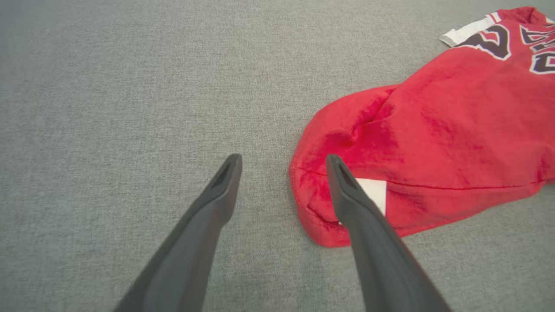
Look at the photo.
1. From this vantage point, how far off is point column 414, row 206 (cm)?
Estimated at 12.6 cm.
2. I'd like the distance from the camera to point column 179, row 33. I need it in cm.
Roughly 19.7 cm from the viewpoint.
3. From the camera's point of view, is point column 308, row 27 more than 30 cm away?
no
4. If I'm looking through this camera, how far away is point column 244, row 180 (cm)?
14.1 cm from the camera.
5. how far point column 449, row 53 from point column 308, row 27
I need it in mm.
Best guess: 128 mm.
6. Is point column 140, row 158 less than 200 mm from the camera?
yes
